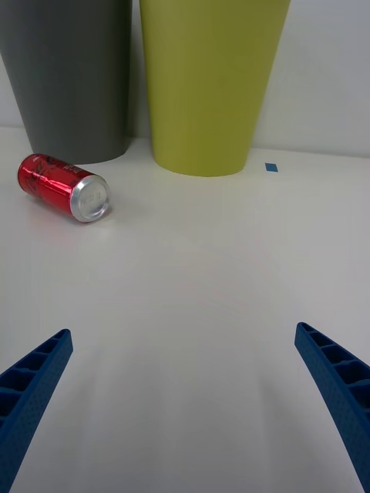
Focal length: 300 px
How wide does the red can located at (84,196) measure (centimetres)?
4.8 centimetres
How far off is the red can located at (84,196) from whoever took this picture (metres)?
0.309 metres
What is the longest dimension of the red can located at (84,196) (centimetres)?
11.0 centimetres
